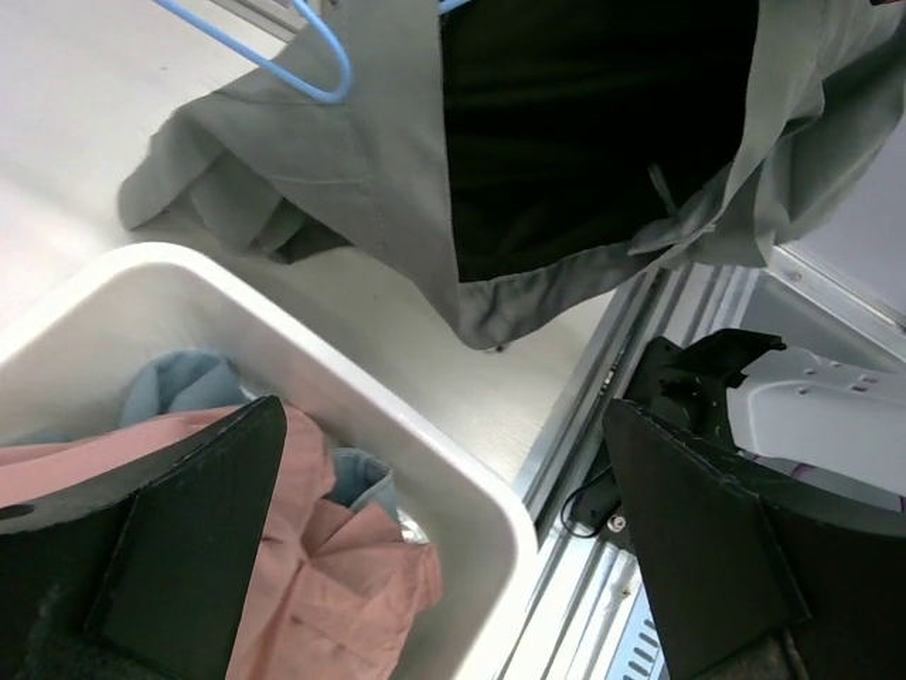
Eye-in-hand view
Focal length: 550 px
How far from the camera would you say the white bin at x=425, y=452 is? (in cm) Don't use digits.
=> twenty-nine centimetres
